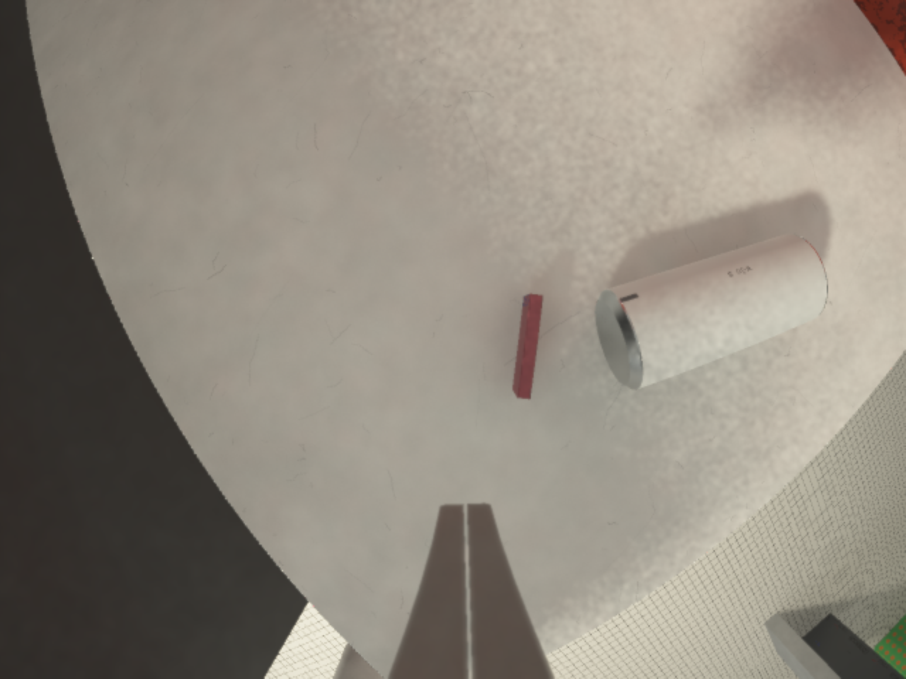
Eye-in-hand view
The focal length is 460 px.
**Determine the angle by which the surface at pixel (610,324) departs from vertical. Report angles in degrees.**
0

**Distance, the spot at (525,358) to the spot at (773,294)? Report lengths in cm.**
13.4

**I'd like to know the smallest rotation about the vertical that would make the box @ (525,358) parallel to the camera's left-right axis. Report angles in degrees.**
83

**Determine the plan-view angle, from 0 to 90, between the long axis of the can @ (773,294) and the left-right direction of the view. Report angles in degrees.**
17

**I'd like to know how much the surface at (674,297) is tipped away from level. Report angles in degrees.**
32

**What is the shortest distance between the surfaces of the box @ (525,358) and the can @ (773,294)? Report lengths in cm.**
2.9

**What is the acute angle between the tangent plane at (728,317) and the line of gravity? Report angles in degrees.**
83

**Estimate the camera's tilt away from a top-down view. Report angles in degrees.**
3

